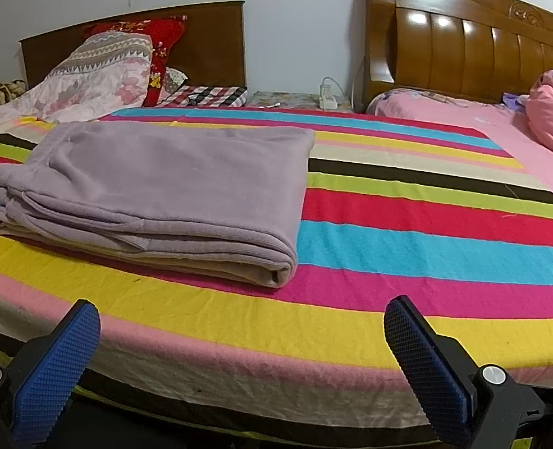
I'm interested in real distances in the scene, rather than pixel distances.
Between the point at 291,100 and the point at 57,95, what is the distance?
107.5 cm

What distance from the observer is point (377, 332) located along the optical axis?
0.205 meters

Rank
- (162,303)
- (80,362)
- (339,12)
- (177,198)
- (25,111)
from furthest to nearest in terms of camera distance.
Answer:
1. (339,12)
2. (25,111)
3. (177,198)
4. (162,303)
5. (80,362)

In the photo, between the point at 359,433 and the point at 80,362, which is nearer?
the point at 80,362

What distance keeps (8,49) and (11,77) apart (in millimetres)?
203

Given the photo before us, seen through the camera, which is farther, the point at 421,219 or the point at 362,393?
the point at 421,219

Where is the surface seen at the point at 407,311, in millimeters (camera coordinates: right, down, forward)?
(41, 27, 101)

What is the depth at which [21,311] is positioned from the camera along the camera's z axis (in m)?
0.203

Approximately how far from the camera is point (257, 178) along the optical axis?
0.286m

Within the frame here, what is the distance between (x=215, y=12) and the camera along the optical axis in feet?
4.738

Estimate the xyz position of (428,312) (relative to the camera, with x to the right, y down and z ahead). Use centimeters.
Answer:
(10.5, 6.1, 21.7)

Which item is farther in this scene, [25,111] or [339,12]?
[339,12]

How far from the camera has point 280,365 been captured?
187 millimetres

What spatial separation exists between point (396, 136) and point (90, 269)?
1.595 ft

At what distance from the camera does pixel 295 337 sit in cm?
20.2

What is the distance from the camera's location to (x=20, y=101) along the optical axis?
1202 mm

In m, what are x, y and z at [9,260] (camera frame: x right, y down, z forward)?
(-0.234, 0.036, 0.241)

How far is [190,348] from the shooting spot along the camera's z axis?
193 mm

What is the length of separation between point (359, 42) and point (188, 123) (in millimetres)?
1296

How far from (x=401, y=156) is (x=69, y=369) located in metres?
0.465

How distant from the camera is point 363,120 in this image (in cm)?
61.5

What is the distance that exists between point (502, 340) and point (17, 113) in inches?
66.38

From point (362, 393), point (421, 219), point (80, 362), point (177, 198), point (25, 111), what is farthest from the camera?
point (25, 111)
